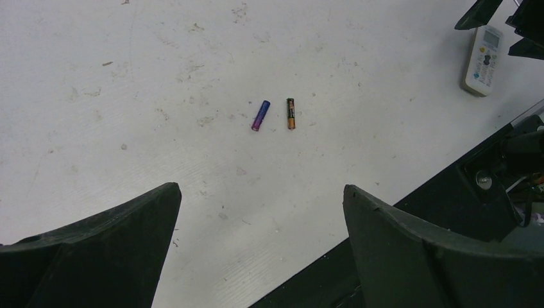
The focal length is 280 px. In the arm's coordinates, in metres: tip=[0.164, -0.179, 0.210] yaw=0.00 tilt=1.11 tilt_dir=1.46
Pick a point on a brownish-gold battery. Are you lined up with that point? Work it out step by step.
Brownish-gold battery: pixel (291, 125)
Where the gripper would land if it went straight down: (229, 204)
Error right in the image ≈ 0.077 m
Error up in the image ≈ 0.107 m
Image right, in the arm's axes = (cos(yaw), sin(yaw)) = (cos(0.00), sin(0.00)) = (1.000, 0.000)
Image up, in the arm's axes = (-sin(yaw), cos(yaw)) = (0.000, 1.000)
Move = error right × image right + error up × image up = 0.077 × (1.000, 0.000) + 0.107 × (0.000, 1.000) = (0.077, 0.107) m
Target = tip + move = (0.164, -0.179) + (0.077, 0.107) = (0.241, -0.072) m
Length of the move = √(0.077² + 0.107²) = 0.132 m
Lined up (within 0.02 m)? 0.132 ≥ 0.02, so no
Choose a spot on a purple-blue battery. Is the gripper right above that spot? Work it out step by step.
Purple-blue battery: pixel (265, 105)
Where the gripper would land if it went straight down: (229, 204)
Error right in the image ≈ 0.040 m
Error up in the image ≈ 0.131 m
Image right, in the arm's axes = (cos(yaw), sin(yaw)) = (cos(0.00), sin(0.00)) = (1.000, 0.000)
Image up, in the arm's axes = (-sin(yaw), cos(yaw)) = (0.000, 1.000)
Move = error right × image right + error up × image up = 0.040 × (1.000, 0.000) + 0.131 × (0.000, 1.000) = (0.040, 0.131) m
Target = tip + move = (0.164, -0.179) + (0.040, 0.131) = (0.204, -0.048) m
Length of the move = √(0.040² + 0.131²) = 0.137 m
Lined up (within 0.02 m)? 0.137 ≥ 0.02, so no
